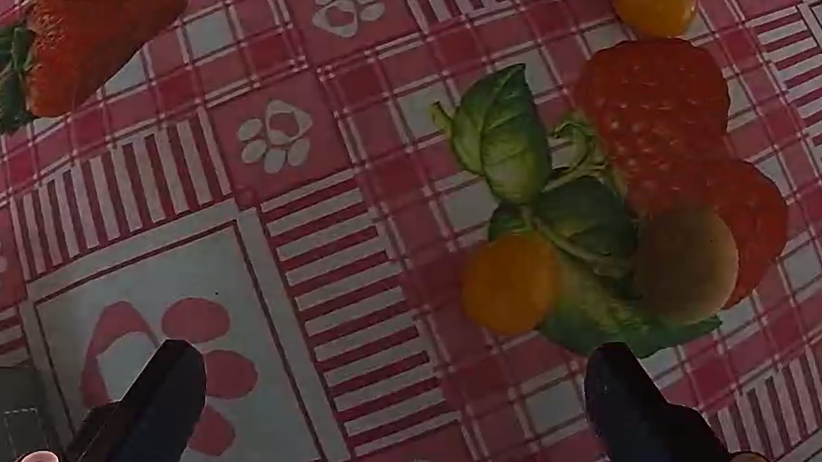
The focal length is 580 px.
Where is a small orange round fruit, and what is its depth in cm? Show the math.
Pixel: (508, 287)
Edge pixels: (509, 233), (509, 334)
Size in pixels = 334 - 233 = 101 px
True size ≈ 2.1 cm
Depth = focal length × true size / size in pixels = 580 × 2.1 / 101 = 12.1 cm
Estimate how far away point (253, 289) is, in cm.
13.2
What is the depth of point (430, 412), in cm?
12.5
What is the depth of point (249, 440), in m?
0.124
